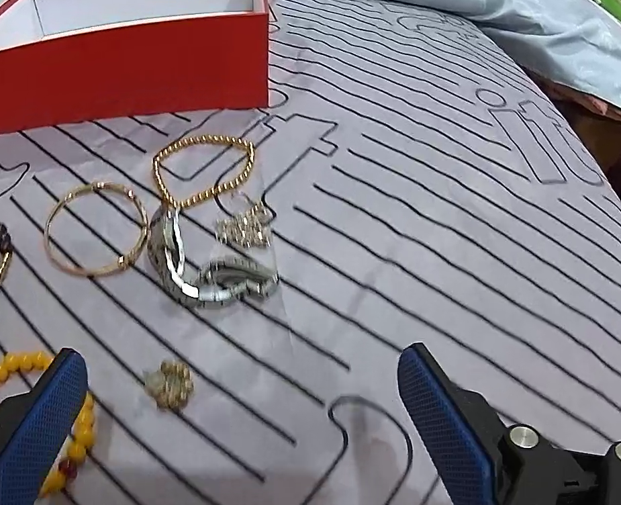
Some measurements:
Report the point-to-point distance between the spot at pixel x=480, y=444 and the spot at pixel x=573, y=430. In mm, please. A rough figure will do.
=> 125 mm
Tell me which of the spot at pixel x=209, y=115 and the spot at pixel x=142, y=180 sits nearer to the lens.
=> The spot at pixel x=142, y=180
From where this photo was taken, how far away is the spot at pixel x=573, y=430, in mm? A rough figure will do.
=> 151 mm
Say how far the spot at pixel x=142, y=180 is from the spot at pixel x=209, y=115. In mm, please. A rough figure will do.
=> 65 mm
